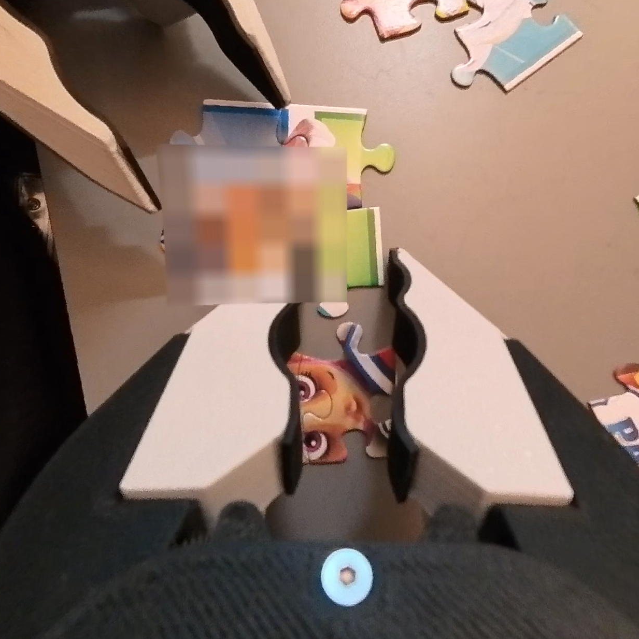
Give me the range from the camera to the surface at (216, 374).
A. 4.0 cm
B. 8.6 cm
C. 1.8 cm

B

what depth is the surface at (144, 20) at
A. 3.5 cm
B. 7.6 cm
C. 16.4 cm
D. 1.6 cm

C

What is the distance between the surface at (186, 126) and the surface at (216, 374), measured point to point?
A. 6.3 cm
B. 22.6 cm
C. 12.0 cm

C

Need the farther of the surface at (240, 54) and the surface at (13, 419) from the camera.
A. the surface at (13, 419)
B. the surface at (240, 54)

A

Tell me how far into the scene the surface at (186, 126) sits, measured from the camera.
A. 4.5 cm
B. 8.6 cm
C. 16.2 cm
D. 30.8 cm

C

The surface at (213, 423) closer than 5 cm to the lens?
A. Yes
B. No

B

